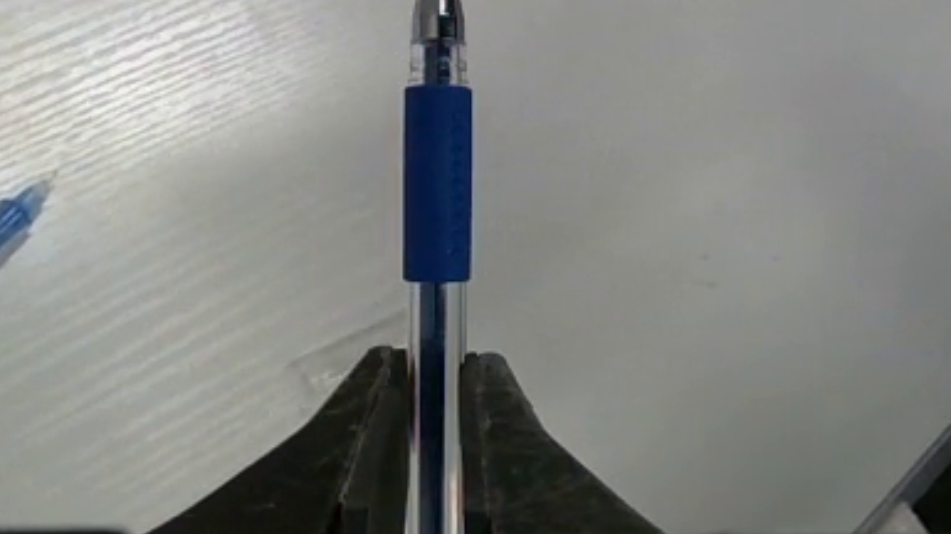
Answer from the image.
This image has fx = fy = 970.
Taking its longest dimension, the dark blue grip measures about 29 millimetres.
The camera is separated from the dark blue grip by 142 millimetres.
